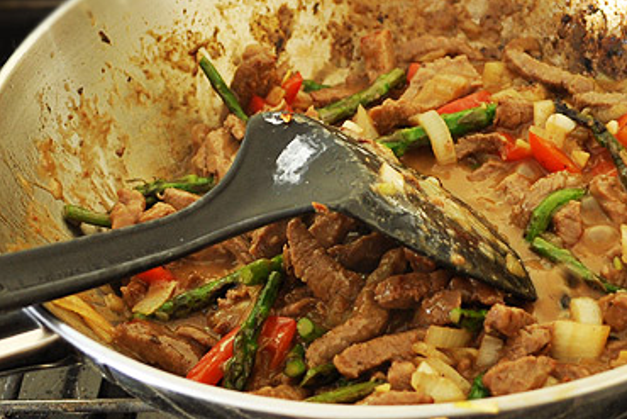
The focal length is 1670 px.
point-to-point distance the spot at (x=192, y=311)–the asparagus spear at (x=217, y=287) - 1.2 cm.
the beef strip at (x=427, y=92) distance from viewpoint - 64.3 cm.
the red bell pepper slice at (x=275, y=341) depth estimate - 56.6 cm.
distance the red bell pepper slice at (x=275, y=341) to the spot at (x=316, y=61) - 16.7 cm.
